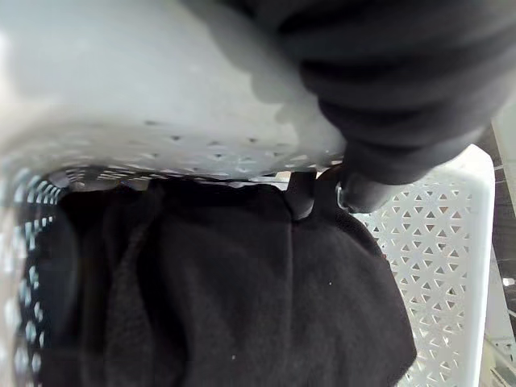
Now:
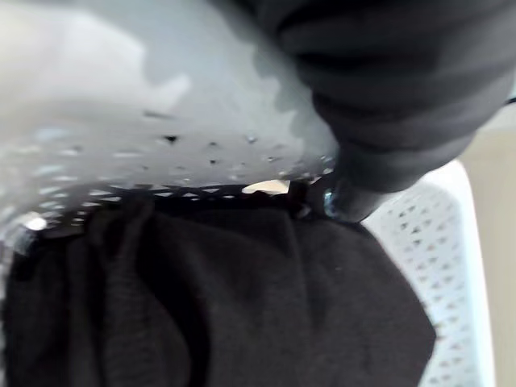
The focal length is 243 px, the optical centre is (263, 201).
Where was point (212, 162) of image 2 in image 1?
moved
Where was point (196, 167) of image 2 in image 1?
moved
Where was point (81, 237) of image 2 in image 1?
on the gripper
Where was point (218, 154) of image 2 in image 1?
moved
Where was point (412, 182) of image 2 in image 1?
on the gripper
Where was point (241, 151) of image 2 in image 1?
moved
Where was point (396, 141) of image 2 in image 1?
on the gripper
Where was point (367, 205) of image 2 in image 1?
on the gripper
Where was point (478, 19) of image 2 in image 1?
on the gripper
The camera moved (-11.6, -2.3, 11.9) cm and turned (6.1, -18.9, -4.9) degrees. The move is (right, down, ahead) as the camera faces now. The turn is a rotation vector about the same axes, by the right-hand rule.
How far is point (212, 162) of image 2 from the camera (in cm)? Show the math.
Same point in image 1: it moved, so can't triangulate
Depth ≈ 7.9 cm
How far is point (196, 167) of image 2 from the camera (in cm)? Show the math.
Same point in image 1: it moved, so can't triangulate
Depth ≈ 8.0 cm
